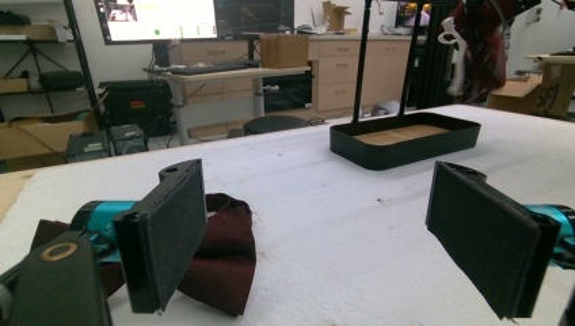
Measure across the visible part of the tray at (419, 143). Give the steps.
Physical span ≈ 20.0 cm
Edge pixels: (333, 151), (479, 129)
Apparent span = √((479 - 333)² + (151 - 129)²) = 148 px
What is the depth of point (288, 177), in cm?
32.1
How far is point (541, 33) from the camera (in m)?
3.462
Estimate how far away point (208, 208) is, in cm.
25.1
